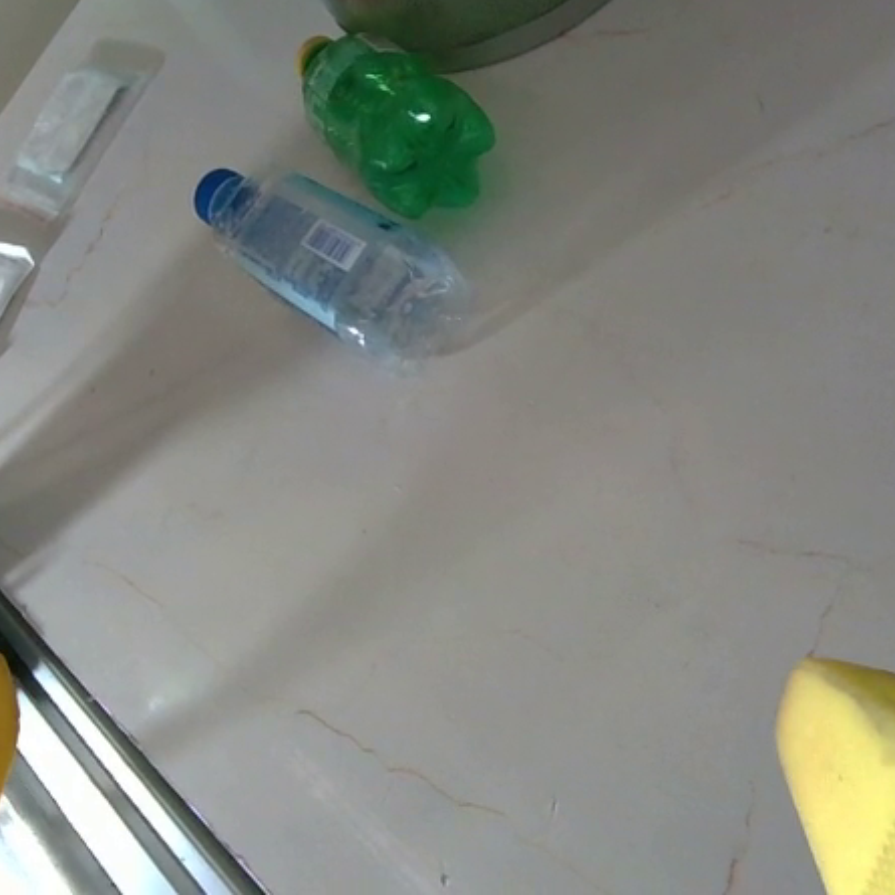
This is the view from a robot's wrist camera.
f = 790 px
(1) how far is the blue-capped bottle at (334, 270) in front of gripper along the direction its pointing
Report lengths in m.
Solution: 0.262 meters
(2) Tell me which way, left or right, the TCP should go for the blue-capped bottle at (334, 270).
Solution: Left
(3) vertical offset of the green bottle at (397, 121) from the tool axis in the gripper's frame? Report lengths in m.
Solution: Up by 0.031 meters
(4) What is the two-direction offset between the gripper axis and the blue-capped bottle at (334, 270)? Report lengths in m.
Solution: Left by 0.026 meters / down by 0.026 meters
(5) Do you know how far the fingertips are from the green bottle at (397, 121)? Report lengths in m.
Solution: 0.297 meters
